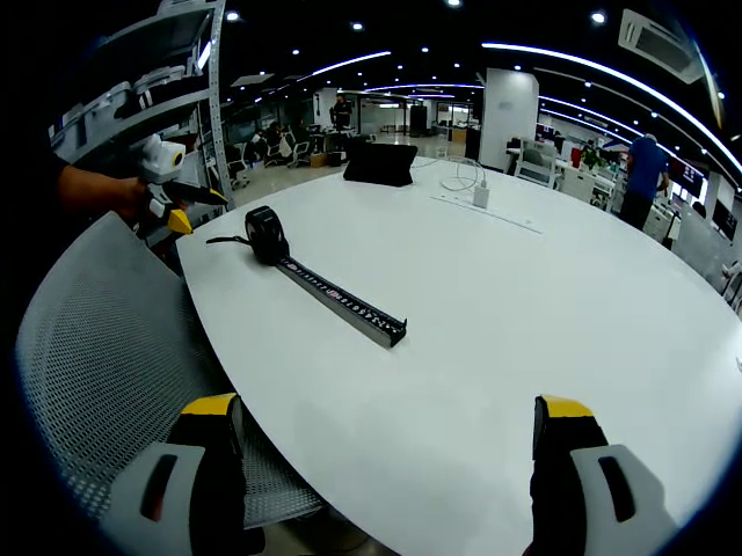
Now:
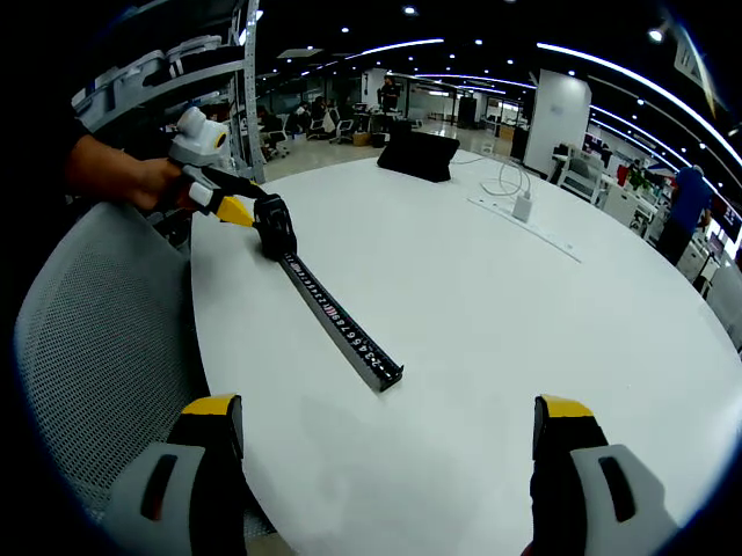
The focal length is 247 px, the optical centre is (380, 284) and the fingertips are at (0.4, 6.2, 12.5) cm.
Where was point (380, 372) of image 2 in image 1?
[387, 330]
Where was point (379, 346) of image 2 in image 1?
[382, 311]
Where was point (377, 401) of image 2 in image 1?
[388, 354]
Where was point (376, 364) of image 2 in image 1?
[382, 325]
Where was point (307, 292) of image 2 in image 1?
[308, 284]
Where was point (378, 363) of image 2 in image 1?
[384, 323]
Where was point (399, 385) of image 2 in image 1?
[405, 341]
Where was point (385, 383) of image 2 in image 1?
[393, 340]
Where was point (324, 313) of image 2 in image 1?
[327, 297]
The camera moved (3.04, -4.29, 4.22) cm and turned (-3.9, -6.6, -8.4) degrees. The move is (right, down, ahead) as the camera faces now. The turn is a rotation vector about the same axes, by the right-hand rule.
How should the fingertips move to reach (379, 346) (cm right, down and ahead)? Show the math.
In image 1: (382, 311)
Lens distortion: small
With the camera's turn undone = (382, 311) rotated by (3.9, 6.6, 8.4) degrees = (408, 296)
Parallax in y = 296 − 346 = -50 px
Pixels from centre = 296 − 284 = 12 px
Depth = (focal length × move down − pixels from centre × move ahead) / parallax = (247 × (-4.29) − 12 × 4.22) / (-50) = (-1059.63 − 50.64) / (-50) = -1110.27 / (-50) = 22.2 cm
Right of the camera ≈ -0.1 cm
Down from the camera ≈ 5.8 cm
From the fingertips = (right, down, depth) − fingertips = (-0.1, 5.8, 22.2) − (0.4, 6.2, 12.5) = (-0.5, -0.4, 9.7) cm
Would closing now pinch that exact spot? no
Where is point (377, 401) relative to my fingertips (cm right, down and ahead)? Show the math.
In image 1: (388, 354)
Lens distortion: too large to triangulate
Estimated depth ≈ 19.7 cm
Right of the camera ≈ -0.3 cm
Down from the camera ≈ 10.2 cm
From the fingertips = (right, down, depth) − fingertips = (-0.3, 10.2, 19.7) − (0.4, 6.2, 12.5) = (-0.7, 4.0, 7.2) cm
Would closing now pinch that exact spot? no
